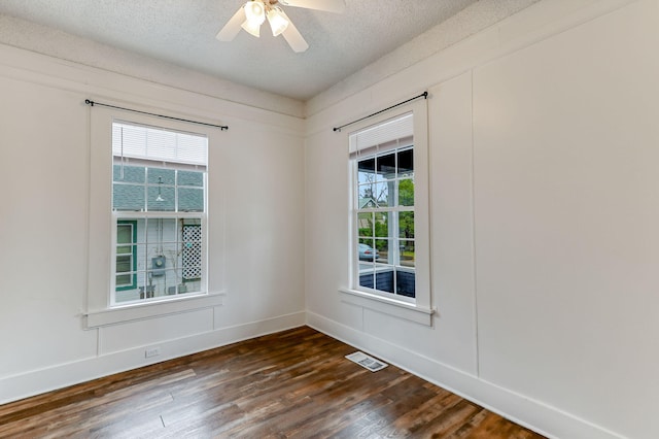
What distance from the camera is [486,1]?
7.68 ft

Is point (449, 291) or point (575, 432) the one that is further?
point (449, 291)

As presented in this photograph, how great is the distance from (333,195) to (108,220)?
227 cm

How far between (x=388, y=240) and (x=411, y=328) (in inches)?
34.0

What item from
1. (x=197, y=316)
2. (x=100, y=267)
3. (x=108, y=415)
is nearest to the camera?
(x=108, y=415)

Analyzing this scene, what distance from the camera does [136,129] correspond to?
3061mm

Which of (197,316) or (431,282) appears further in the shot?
(197,316)

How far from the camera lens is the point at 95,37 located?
2.74 m

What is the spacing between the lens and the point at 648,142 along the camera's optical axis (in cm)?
165

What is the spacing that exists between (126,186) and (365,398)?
2865mm

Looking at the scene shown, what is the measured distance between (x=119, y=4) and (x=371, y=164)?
97.8 inches

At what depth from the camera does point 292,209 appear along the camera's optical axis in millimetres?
4125

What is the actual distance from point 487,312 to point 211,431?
2066 millimetres

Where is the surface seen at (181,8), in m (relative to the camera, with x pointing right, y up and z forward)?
(-1.12, 1.59, 2.37)

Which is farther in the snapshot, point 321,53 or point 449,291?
point 321,53

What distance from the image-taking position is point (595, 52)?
6.03 ft

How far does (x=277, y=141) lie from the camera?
3.99m

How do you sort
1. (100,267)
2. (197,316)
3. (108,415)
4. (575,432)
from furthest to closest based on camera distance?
(197,316) → (100,267) → (108,415) → (575,432)

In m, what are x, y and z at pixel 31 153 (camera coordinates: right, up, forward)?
(-2.42, 0.54, 2.54)

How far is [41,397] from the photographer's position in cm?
245

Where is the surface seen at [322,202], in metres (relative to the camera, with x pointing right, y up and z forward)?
(-0.08, 0.21, 3.94)

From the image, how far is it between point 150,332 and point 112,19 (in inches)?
108

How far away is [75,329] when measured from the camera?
270 cm
